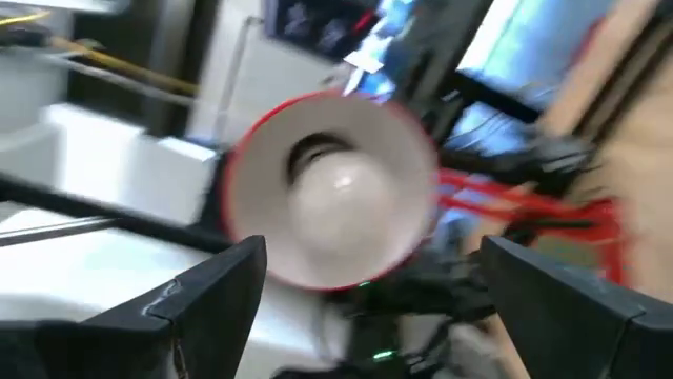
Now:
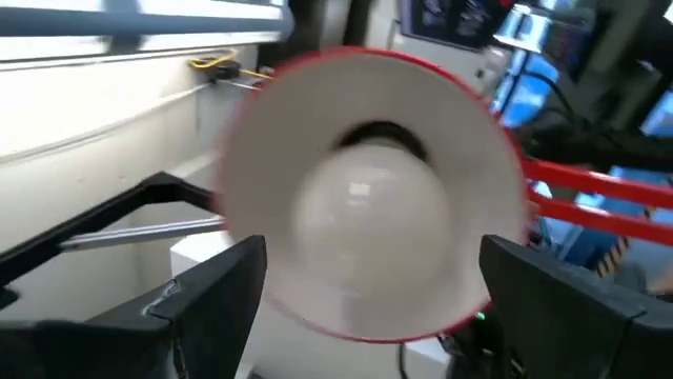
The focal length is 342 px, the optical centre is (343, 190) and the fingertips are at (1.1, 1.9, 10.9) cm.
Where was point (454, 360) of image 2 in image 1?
[356, 319]
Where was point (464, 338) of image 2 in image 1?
[361, 301]
